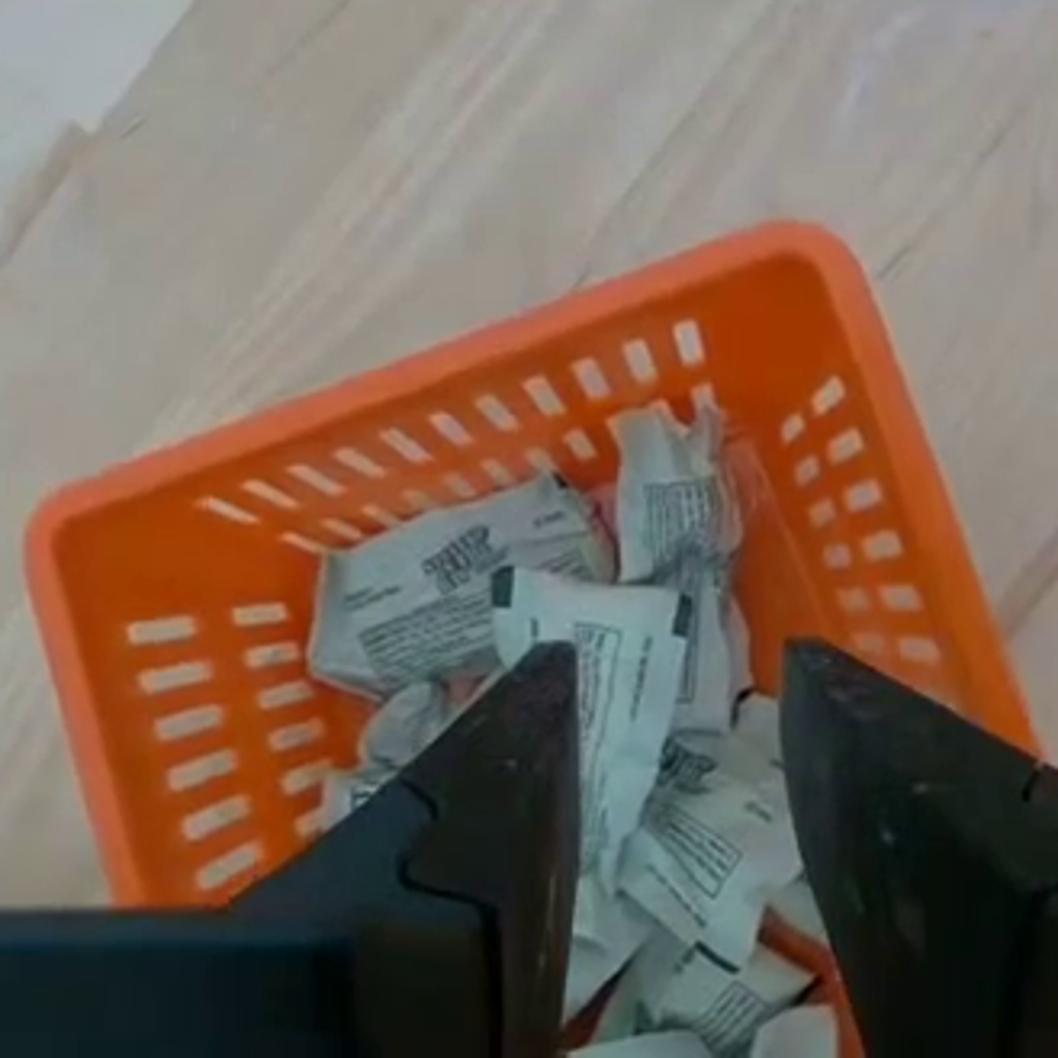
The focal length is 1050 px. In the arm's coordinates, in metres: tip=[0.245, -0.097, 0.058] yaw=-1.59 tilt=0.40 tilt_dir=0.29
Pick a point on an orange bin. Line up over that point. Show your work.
Orange bin: at (181, 512)
Going straight down, the gripper lands at: (683, 628)
Offset right in the picture ~ -0.068 m
Offset up in the picture ~ 0.018 m
Picture right, in the arm's axes = (cos(yaw), sin(yaw)) = (cos(-1.59), sin(-1.59)) = (-0.019, -1.000)
Picture up, in the arm's axes = (-sin(yaw), cos(yaw)) = (1.000, -0.019)
Move = offset right * picture right + offset up * picture up = -0.068 * (-0.019, -1.000) + 0.018 * (1.000, -0.019) = (0.019, 0.068) m
Goal = tip + move = (0.245, -0.097) + (0.019, 0.068) = (0.264, -0.029) m
Distance to move = sqrt(0.019**2 + 0.068**2) = 0.071 m
Already lined up (within 0.02 m)? 0.071 >= 0.02, so no
